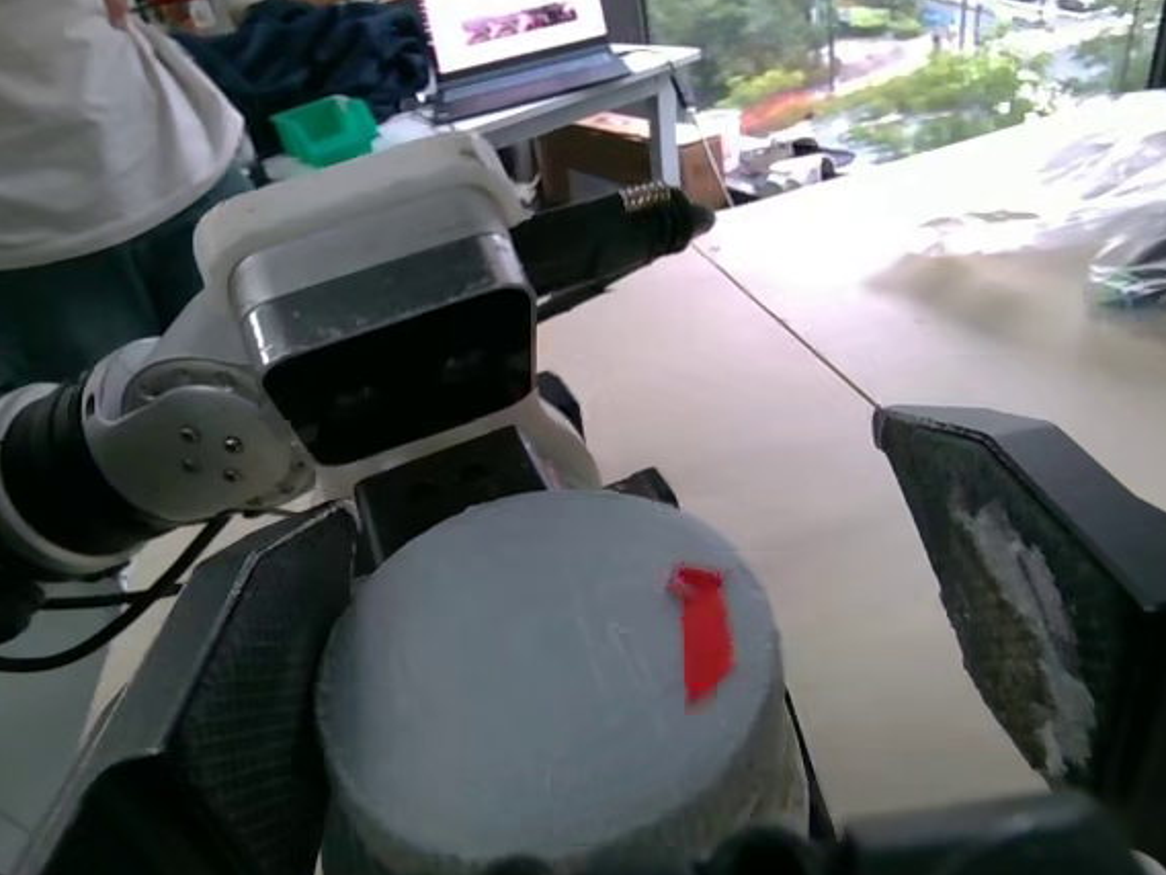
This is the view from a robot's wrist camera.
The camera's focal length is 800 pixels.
1. To pick up the round grey screw lid, how wide is it across?
5 cm
2. what is distance of the round grey screw lid to the camera
8 cm
